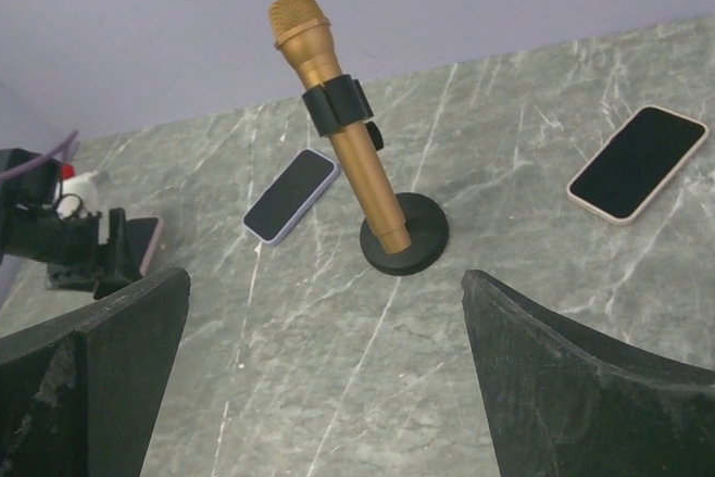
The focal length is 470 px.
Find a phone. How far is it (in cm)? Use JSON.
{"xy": [628, 172], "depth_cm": 51.1}
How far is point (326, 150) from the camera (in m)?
0.706
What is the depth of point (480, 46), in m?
0.674
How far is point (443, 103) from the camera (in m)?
0.668
